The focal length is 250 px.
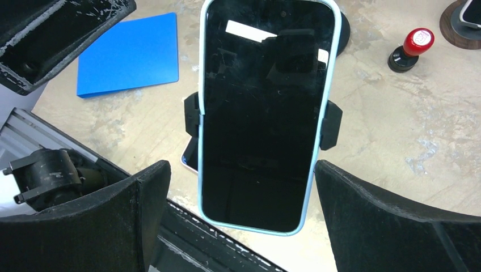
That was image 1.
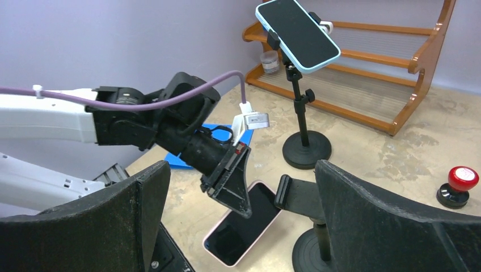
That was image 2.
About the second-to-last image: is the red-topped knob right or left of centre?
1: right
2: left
1
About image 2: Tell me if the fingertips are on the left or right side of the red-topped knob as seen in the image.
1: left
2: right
1
